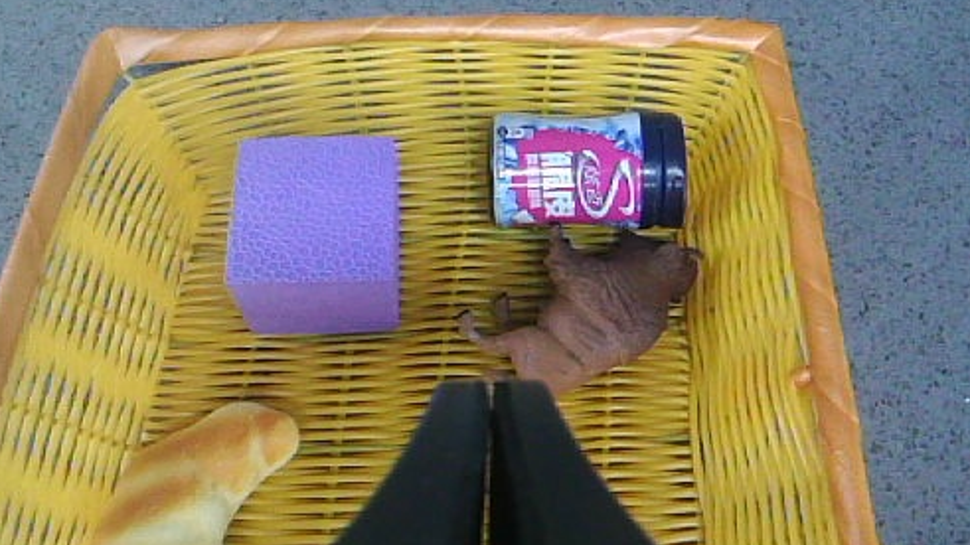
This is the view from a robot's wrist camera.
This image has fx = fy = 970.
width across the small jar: 4 cm
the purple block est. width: 6 cm
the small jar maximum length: 8 cm
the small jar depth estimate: 39 cm
